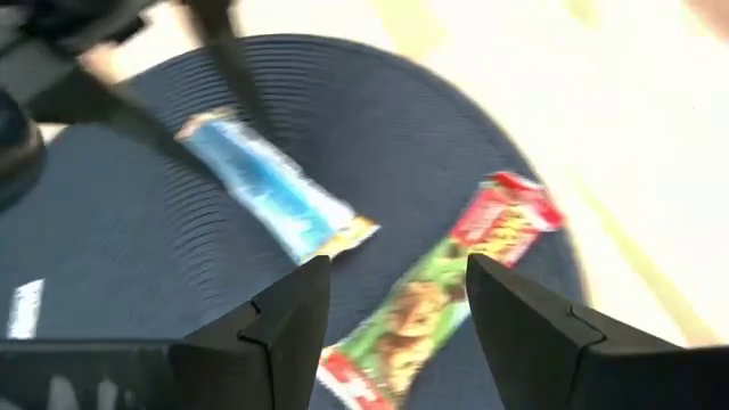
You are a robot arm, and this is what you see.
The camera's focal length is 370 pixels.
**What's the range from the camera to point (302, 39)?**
0.251 meters

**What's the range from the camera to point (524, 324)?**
0.074 meters

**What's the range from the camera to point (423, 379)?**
0.175 meters

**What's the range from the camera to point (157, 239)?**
0.224 meters

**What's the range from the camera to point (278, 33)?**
0.256 meters

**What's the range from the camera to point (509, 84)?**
0.216 meters

